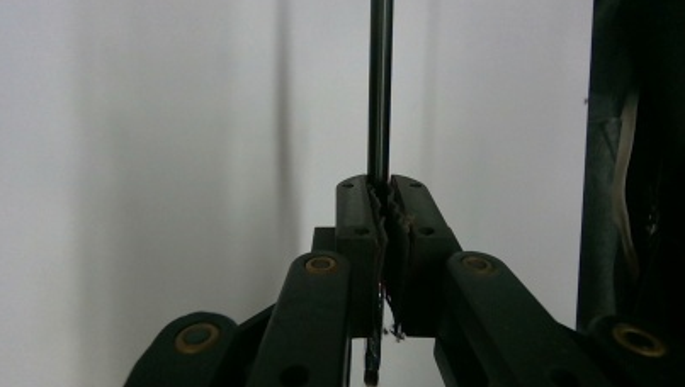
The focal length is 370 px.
[request] Is it the case that point x=422, y=223 is closer to the camera than point x=271, y=275? (Y/N)
[reply] Y
[request] Is it the case that the thin dark rod seen at x=379, y=85 is closer to the camera than point x=55, y=377? (Y/N)
[reply] Y
[request] Let me know the depth of point x=136, y=350. (Unit: inches) Number only.
[reply] 7.5
[request] Tell me the distance from the viewpoint to point x=65, y=277. (Unit: inches) Number only.
[reply] 7.3
[request] What's the z-distance of point x=123, y=117 from the camera? (Unit: inches) Number only.
[reply] 7.1
[request] what's the real distance the thin dark rod seen at x=379, y=85 to point x=65, y=277
(Unit: inches) Number only.
[reply] 7.4
